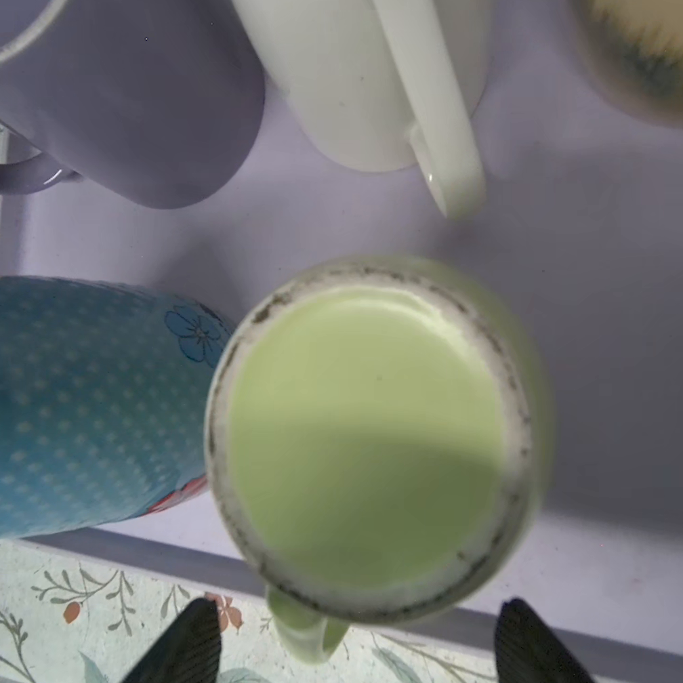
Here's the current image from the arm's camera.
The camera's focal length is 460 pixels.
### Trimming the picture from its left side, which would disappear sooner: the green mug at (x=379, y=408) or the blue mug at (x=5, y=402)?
The blue mug

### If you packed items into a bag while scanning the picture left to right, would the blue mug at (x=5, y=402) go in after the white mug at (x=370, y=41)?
No

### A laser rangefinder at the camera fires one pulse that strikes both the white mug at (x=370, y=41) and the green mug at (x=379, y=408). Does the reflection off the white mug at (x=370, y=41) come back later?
Yes

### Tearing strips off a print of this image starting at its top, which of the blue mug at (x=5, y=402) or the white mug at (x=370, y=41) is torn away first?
The white mug

